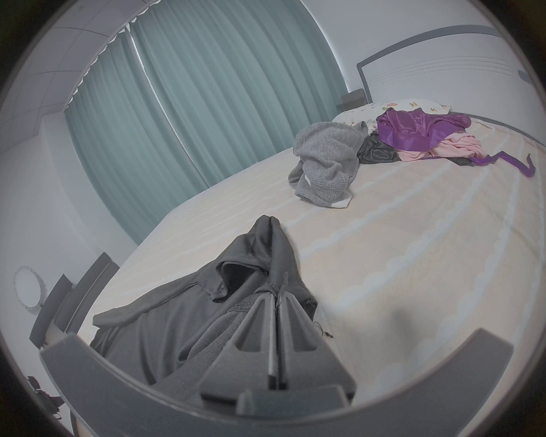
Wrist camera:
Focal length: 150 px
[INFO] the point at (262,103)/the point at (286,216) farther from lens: the point at (262,103)
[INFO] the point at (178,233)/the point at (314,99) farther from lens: the point at (314,99)
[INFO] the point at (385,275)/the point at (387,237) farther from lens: the point at (387,237)
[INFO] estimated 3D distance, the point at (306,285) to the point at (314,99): 160.2 cm
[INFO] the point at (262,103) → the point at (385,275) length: 147.6 cm
